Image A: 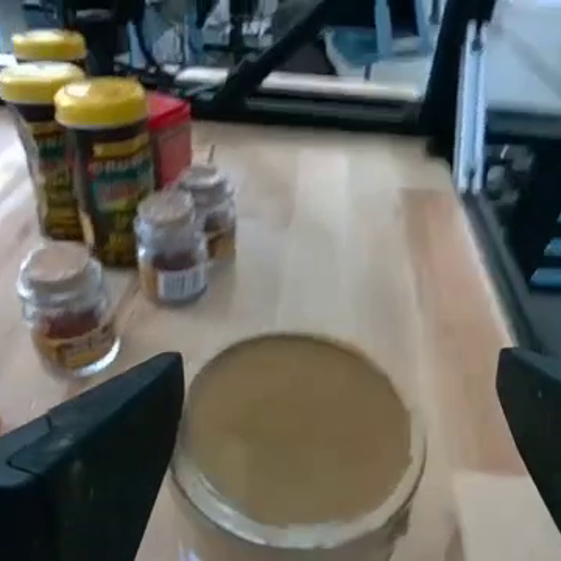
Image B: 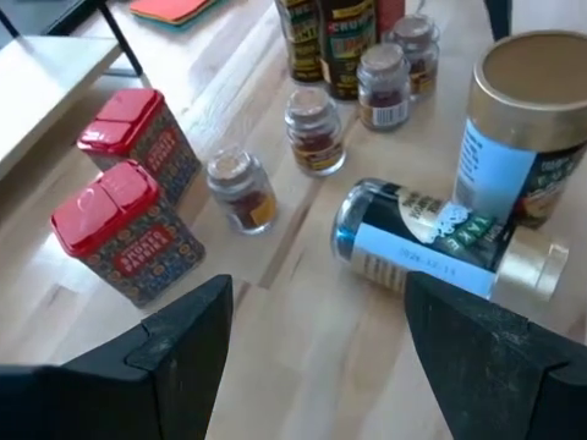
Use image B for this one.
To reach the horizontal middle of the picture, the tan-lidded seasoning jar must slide left.
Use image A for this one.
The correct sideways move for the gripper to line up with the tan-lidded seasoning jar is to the left.
